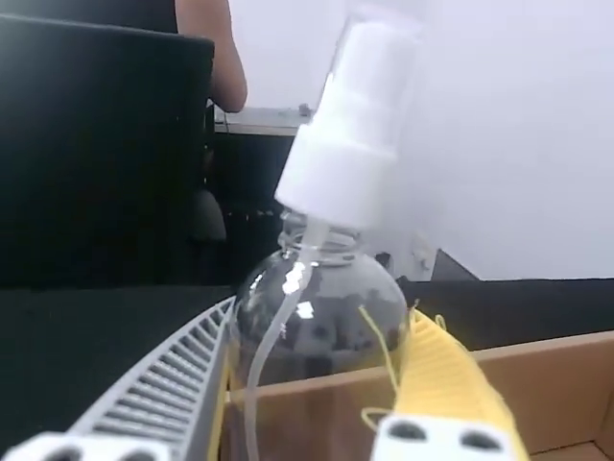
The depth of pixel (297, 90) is 151 centimeters.
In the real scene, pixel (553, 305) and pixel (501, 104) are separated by 75 centimeters, point to point.
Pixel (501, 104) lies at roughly 96 centimeters from the camera.
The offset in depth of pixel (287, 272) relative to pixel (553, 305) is -24 centimeters.
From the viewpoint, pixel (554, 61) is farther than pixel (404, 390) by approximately 71 centimeters.
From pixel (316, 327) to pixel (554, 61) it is 91 centimeters.
